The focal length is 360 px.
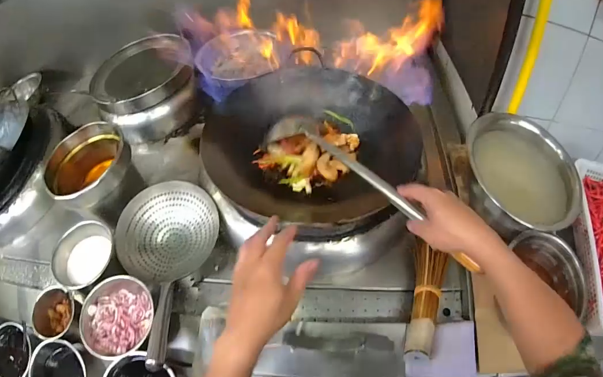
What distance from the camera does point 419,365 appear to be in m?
0.561

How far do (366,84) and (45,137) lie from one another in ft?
3.129

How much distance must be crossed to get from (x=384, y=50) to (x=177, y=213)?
0.634 meters

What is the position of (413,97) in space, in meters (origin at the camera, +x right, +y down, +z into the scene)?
(0.262, -0.208, 0.770)

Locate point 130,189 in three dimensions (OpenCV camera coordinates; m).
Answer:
(-0.401, -0.004, 0.770)

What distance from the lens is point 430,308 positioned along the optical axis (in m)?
0.588

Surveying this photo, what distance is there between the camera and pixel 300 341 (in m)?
0.614

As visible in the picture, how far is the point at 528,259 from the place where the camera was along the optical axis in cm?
56.7

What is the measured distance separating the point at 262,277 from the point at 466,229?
0.857 ft

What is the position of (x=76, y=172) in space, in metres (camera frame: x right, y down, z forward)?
(-0.565, -0.052, 0.772)

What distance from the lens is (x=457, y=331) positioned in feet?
1.919

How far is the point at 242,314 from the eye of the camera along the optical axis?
0.364 m

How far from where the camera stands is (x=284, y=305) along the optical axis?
1.278 ft

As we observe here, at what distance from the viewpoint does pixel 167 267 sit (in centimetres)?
71.3

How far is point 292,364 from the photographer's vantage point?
58.8 centimetres
